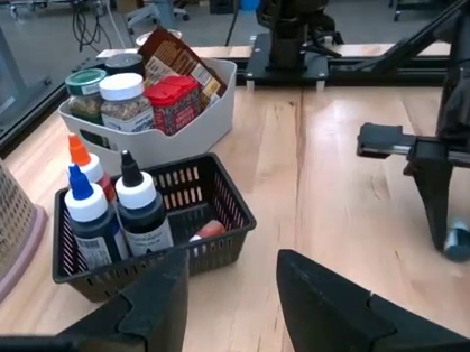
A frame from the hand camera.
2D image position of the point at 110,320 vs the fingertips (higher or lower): lower
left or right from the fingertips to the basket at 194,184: left
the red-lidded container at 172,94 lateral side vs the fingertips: left
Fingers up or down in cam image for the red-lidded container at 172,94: up
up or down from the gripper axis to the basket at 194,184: down
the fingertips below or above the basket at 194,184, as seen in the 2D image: below
